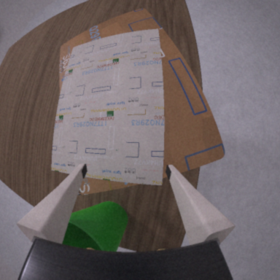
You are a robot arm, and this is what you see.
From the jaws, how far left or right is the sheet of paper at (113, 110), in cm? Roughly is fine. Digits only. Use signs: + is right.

-2

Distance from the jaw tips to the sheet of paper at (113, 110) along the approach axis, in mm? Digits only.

87

